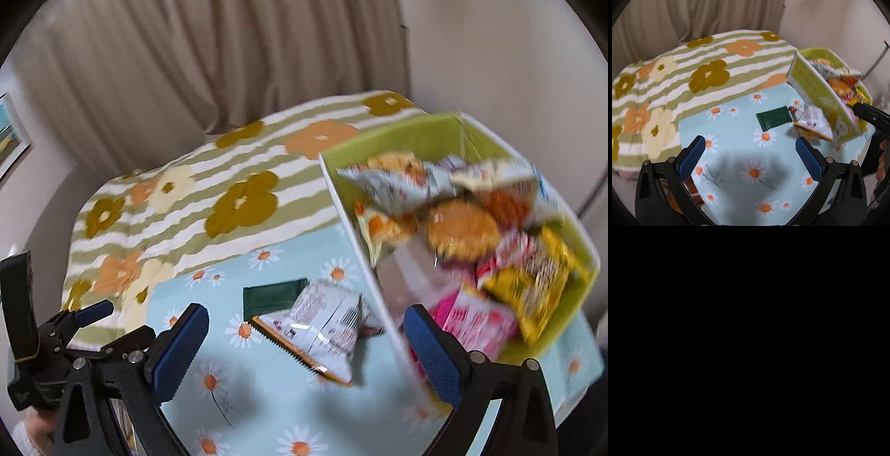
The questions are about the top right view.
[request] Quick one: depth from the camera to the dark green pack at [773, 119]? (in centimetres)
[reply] 27.4 centimetres
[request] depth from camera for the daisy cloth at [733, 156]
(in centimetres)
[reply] 22.1 centimetres
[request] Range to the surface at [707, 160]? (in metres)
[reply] 0.208 metres
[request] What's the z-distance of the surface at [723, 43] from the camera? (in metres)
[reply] 0.762 metres
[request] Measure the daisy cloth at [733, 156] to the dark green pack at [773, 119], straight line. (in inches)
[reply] 5.3 inches
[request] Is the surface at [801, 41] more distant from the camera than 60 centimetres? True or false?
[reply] true
